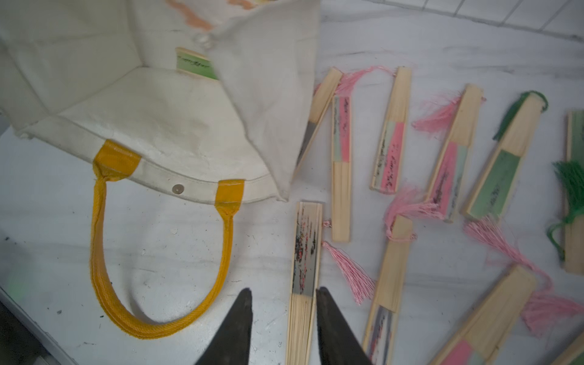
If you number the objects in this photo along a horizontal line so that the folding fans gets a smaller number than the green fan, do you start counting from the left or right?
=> right
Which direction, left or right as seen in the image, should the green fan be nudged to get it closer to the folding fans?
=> right
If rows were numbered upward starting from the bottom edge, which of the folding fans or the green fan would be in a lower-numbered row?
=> the folding fans
